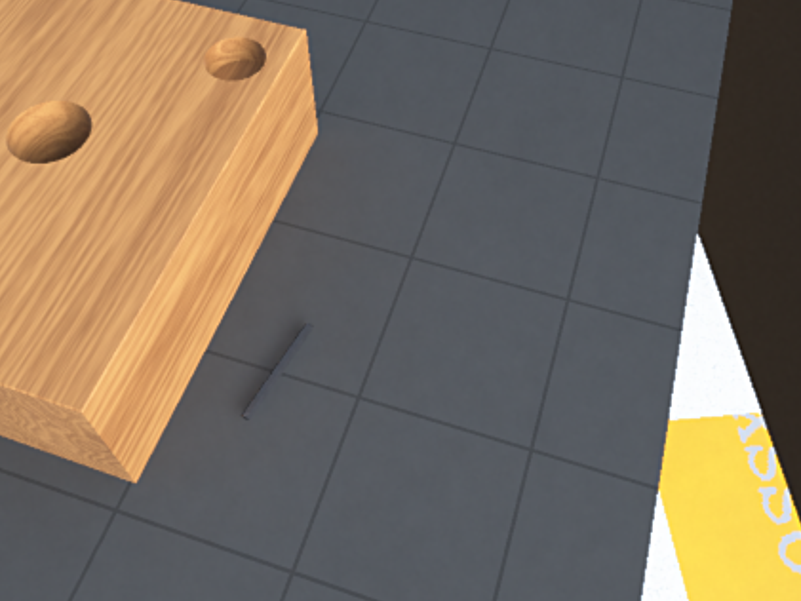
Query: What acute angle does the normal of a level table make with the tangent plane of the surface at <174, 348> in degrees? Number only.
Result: 0
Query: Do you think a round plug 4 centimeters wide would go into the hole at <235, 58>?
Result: No
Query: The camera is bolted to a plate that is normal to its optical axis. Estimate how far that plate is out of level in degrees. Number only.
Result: 31
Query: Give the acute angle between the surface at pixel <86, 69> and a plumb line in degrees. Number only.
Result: 90
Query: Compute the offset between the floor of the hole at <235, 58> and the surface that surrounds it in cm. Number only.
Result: 1
